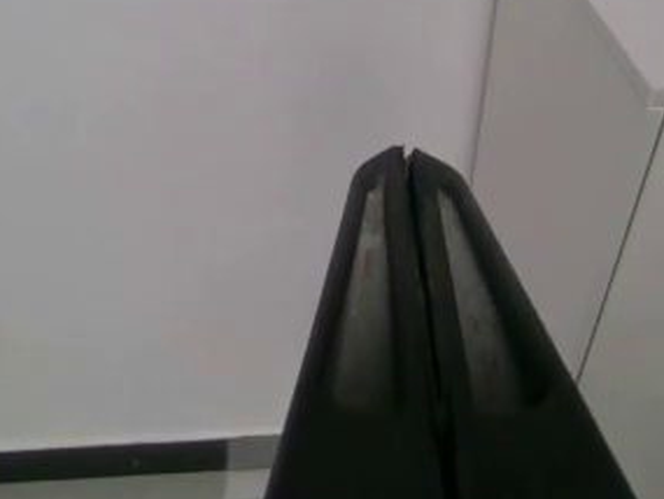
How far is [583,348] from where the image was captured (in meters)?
0.427

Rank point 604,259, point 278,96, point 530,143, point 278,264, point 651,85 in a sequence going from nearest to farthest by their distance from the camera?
1. point 651,85
2. point 604,259
3. point 530,143
4. point 278,96
5. point 278,264

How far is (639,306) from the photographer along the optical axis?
15.55 inches

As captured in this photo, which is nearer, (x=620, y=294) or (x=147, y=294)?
(x=620, y=294)

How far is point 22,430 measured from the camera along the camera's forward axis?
92.2 centimetres

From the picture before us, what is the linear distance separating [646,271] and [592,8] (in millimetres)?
135

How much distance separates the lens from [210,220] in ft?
2.323

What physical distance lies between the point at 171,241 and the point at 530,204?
356 mm

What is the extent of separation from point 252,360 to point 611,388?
484 mm

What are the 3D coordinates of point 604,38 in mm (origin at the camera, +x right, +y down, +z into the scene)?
(133, -103, 363)

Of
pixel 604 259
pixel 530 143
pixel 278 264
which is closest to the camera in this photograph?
pixel 604 259

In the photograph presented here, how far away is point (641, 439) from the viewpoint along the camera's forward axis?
501 mm

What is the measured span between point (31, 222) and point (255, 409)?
36.3 cm

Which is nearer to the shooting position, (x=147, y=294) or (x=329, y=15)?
(x=329, y=15)

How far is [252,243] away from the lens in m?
0.733

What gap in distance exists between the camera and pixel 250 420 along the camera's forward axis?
0.940 m

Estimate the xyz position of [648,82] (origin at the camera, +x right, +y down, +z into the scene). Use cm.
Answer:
(13.5, -7.1, 31.8)

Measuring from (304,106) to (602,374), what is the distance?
0.321 metres

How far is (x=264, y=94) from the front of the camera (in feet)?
2.026

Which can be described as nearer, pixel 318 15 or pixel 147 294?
pixel 318 15

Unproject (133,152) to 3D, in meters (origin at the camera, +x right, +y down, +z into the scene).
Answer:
(-0.167, -0.083, 0.648)

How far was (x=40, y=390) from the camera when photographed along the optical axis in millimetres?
870

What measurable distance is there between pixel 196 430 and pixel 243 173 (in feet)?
1.330
